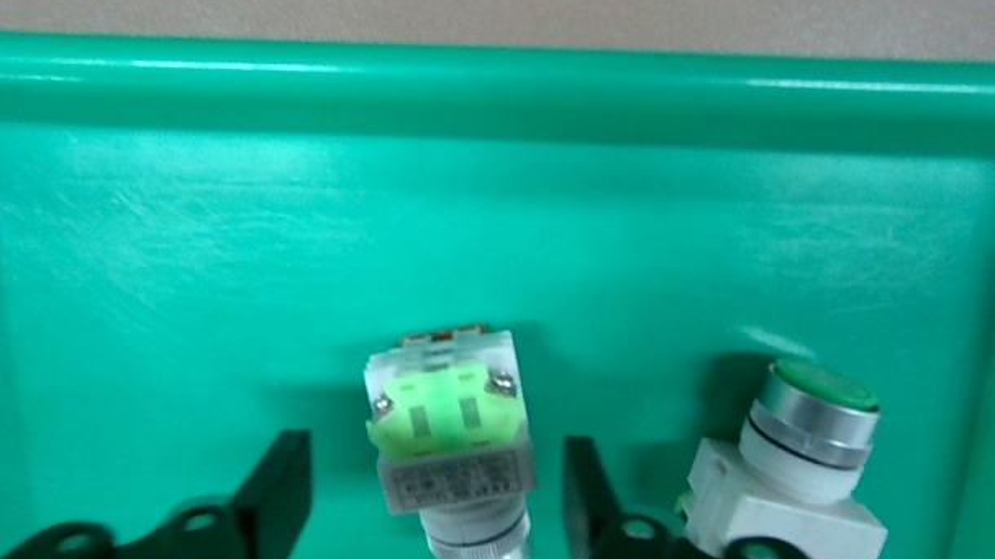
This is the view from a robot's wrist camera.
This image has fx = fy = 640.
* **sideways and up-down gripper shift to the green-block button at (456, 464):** Right: 0.6 cm / up: 1.3 cm
